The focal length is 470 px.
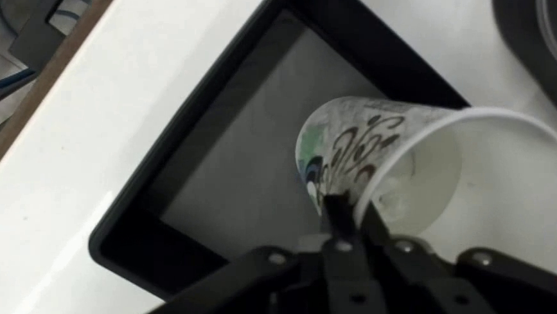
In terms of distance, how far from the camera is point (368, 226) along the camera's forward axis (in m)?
0.146

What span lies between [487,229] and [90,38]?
21.3 cm

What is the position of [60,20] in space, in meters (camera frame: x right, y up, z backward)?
(-0.164, 0.102, -0.353)

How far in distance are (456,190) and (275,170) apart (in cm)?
10.9

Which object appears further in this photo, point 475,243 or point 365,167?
point 475,243

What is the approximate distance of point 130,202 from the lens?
0.757ft

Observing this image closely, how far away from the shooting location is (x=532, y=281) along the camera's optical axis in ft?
0.369

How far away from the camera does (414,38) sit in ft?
0.928

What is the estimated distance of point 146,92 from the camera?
0.261 metres

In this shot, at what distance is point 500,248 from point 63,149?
0.226m

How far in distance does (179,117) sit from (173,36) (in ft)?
0.189

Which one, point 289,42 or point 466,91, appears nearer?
point 289,42

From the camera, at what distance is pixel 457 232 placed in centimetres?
21.1

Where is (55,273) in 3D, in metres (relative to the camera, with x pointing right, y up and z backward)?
(-0.137, -0.071, -0.282)

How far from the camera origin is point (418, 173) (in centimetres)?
22.1

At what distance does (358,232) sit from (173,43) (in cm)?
16.3

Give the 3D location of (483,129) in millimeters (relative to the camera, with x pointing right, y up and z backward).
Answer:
(82, 11, -194)

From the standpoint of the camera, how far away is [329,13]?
23.6 cm

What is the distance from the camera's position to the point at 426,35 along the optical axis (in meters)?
0.284

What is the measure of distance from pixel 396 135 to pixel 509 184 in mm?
64

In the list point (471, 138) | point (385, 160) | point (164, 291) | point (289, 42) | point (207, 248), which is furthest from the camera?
point (207, 248)

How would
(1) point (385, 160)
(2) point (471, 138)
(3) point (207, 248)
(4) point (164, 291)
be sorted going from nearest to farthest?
1. (1) point (385, 160)
2. (2) point (471, 138)
3. (4) point (164, 291)
4. (3) point (207, 248)

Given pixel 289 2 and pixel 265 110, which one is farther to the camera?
pixel 265 110
